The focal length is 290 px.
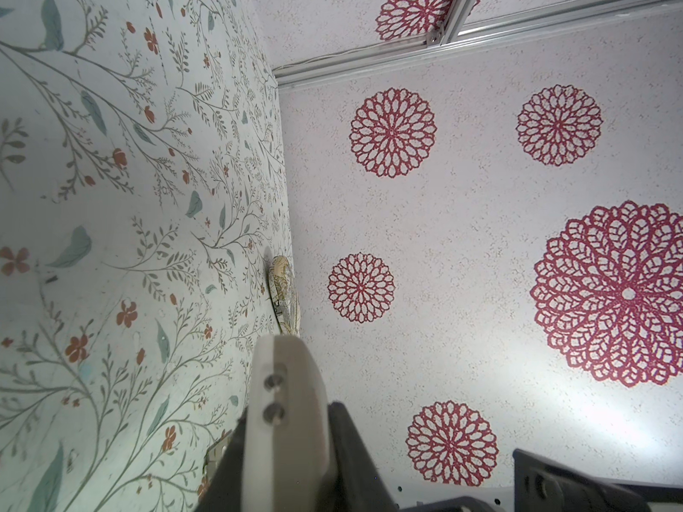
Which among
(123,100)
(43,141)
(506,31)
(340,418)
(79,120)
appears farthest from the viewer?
(506,31)

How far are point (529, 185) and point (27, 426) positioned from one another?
88.1 cm

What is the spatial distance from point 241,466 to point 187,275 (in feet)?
0.690

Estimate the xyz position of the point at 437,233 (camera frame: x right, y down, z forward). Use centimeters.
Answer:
(22.9, -5.3, 75.3)

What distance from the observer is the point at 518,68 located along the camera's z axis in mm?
735

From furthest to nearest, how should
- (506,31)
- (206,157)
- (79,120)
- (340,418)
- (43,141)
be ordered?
1. (506,31)
2. (206,157)
3. (79,120)
4. (43,141)
5. (340,418)

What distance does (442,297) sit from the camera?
0.757 meters

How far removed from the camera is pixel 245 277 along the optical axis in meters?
0.370

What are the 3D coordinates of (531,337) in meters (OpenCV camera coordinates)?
(0.436, 0.179, 0.753)

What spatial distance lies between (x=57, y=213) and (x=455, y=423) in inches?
34.07

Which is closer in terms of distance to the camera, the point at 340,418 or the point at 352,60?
the point at 340,418

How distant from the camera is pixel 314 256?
76.1 cm

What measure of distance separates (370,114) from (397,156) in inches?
4.82

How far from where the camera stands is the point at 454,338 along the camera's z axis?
75.9 centimetres

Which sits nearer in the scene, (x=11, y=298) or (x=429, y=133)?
(x=11, y=298)

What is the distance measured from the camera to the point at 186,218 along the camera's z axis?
0.782 feet

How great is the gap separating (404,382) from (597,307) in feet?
1.494

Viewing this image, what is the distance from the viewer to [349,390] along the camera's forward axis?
770mm

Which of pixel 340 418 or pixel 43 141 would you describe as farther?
pixel 43 141

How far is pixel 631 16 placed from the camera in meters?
0.724

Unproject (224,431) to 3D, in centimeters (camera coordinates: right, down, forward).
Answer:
(-12.0, 16.7, 27.8)

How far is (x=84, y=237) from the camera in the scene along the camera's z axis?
0.448ft

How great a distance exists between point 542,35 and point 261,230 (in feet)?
2.518
